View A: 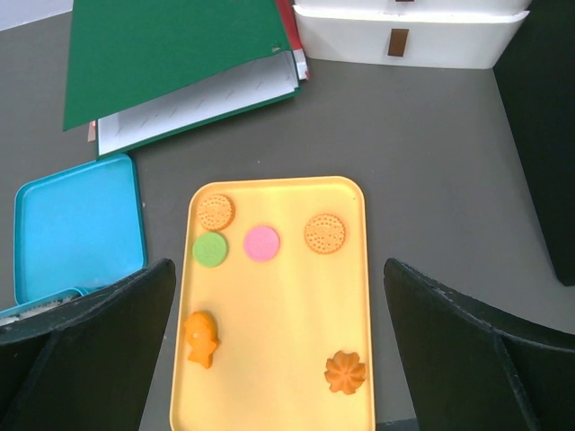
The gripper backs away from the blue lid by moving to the right.
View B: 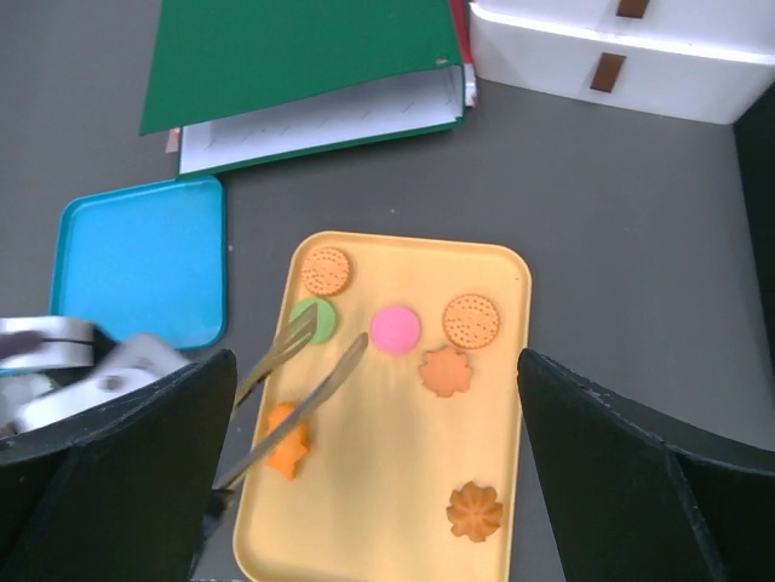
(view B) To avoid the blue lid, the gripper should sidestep right.
